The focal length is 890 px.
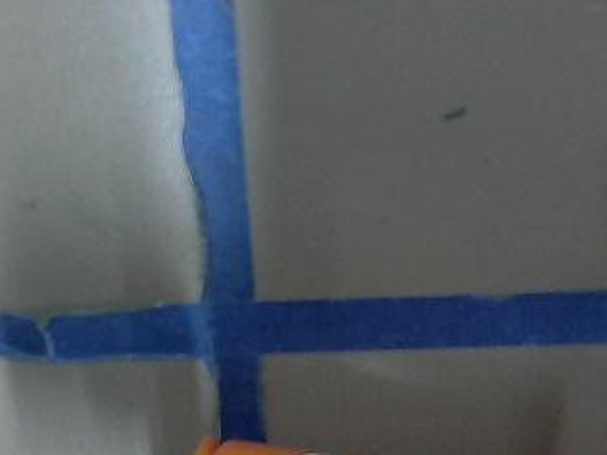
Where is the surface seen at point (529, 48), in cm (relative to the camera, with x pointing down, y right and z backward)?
(-2.8, 3.5, -13.5)

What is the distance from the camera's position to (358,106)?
0.460ft

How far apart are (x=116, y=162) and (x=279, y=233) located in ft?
0.10

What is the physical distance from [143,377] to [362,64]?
0.07 metres

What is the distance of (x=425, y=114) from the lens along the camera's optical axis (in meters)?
0.14

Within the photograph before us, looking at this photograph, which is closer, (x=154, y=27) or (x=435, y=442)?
(x=154, y=27)

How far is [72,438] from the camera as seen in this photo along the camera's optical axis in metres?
0.16

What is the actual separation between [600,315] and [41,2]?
10.4cm

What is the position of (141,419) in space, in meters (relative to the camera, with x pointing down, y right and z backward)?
(0.034, -0.029, -0.161)

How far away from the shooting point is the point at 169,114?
14.3 centimetres

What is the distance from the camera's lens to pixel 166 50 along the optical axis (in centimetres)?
14.0

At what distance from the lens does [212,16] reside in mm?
137

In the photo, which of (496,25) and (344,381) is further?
(344,381)

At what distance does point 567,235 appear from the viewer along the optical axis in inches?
5.69

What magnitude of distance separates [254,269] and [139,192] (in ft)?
0.07

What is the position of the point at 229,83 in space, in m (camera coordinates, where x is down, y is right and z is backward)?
(-0.023, -0.012, -0.140)

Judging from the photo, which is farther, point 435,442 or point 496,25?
point 435,442

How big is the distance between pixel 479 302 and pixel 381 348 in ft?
0.06

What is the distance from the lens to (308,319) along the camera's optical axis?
0.501ft

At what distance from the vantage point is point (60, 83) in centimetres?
14.2
